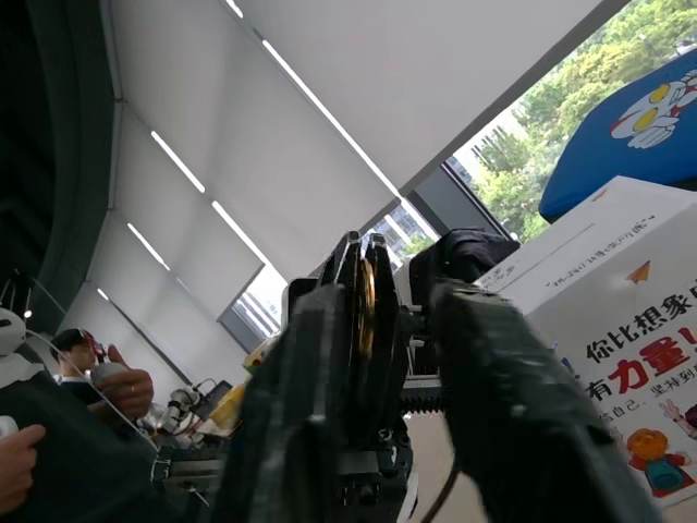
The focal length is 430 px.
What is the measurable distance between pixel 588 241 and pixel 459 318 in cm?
21.1

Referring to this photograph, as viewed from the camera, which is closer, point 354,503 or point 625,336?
point 354,503

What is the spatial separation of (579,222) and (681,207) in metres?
0.082

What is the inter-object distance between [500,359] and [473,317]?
0.036 ft

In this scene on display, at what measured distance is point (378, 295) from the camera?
0.090 metres

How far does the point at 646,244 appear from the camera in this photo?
0.204 metres

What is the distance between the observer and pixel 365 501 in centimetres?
11.8

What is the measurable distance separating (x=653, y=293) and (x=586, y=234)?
0.058 meters

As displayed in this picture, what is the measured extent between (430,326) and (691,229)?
0.607 ft

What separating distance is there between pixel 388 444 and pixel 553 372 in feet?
0.219

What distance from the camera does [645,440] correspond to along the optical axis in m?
0.229

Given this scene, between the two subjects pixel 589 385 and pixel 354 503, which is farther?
pixel 589 385

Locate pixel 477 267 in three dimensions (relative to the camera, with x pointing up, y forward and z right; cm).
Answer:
(-0.9, 94.0, 29.9)

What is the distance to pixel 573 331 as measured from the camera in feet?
0.746

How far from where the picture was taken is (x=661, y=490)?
0.234 m

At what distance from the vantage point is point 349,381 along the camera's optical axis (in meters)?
0.096

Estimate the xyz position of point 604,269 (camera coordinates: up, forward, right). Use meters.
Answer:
(-0.003, 0.214, 0.133)

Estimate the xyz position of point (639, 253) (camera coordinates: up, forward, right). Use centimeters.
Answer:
(0.5, 20.6, 14.6)

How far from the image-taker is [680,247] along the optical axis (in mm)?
199

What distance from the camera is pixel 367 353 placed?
0.091 metres
